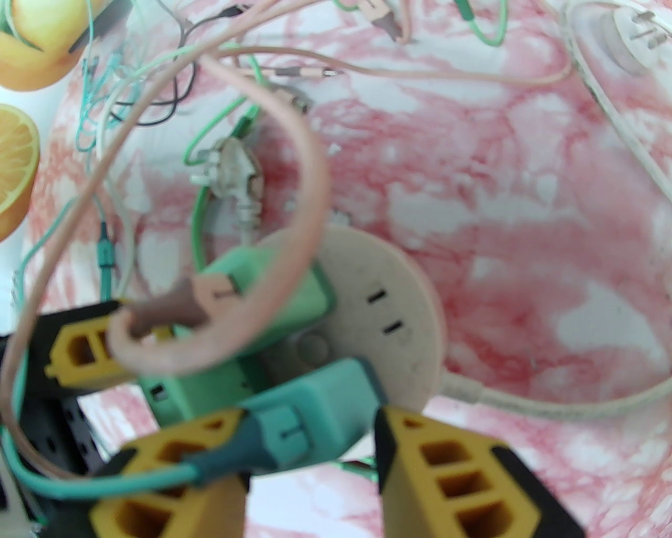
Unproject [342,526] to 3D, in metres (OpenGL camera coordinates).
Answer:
(0.016, -0.153, -0.151)

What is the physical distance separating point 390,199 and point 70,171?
0.39 metres

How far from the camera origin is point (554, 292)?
0.389ft

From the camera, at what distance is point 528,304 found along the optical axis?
0.12m

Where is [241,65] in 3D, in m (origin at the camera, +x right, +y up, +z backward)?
(-0.050, 0.129, -0.210)

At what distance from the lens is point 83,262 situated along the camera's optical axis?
0.30 m

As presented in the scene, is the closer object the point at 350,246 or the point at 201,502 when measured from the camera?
the point at 201,502

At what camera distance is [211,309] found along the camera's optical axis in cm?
10.5

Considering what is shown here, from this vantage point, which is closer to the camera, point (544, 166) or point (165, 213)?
point (544, 166)

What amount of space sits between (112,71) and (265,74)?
24.4 cm

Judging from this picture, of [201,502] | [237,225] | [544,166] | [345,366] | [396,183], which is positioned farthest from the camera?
[237,225]

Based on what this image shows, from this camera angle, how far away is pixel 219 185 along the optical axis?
172 millimetres

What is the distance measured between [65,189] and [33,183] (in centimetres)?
26.8

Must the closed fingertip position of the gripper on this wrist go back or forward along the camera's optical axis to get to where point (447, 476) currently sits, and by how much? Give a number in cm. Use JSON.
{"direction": "back", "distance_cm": 3.4}

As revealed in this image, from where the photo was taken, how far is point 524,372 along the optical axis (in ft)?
0.40

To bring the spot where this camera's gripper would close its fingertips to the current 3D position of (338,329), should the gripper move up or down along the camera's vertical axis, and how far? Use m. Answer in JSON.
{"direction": "up", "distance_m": 0.022}

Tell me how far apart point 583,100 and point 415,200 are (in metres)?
0.10

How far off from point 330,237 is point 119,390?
24.8 centimetres

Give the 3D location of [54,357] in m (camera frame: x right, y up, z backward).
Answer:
(-0.084, -0.033, -0.084)

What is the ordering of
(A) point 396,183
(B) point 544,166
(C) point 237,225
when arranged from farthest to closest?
(C) point 237,225, (A) point 396,183, (B) point 544,166

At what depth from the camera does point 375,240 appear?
0.13 m

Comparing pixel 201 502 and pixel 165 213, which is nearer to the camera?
pixel 201 502

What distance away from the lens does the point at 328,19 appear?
0.18 m

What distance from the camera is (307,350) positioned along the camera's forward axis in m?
0.14

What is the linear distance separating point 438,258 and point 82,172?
14.65 inches

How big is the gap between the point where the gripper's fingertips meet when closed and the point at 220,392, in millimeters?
42

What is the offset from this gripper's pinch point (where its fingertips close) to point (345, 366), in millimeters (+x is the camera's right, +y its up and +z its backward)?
(6, 17, -7)
